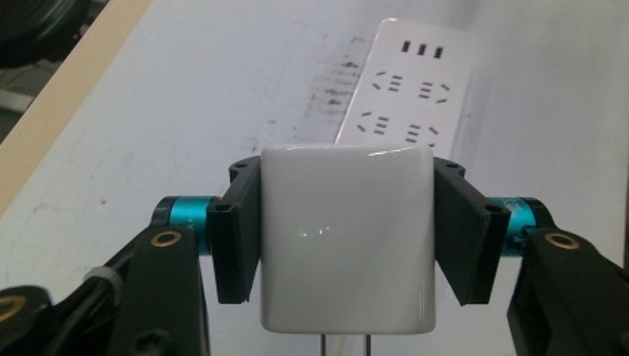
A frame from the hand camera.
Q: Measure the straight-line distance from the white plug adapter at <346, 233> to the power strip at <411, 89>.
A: 20.7 cm
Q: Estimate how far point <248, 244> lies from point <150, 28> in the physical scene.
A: 38.8 cm
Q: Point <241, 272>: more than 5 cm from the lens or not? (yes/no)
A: yes
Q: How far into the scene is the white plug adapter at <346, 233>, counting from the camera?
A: 9.0 cm
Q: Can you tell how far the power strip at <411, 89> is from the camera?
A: 26.4 cm
